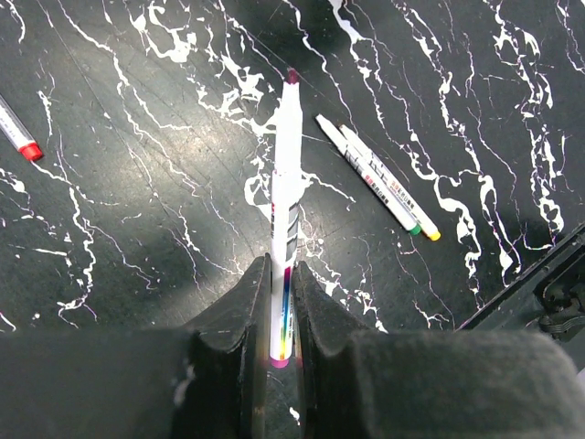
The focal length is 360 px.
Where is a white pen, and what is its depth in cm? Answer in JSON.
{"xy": [345, 148], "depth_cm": 28.0}
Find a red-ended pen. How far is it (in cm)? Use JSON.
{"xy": [16, 133], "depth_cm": 20.9}
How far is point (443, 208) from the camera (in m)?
0.32
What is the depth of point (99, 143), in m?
0.23
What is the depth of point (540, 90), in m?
0.35
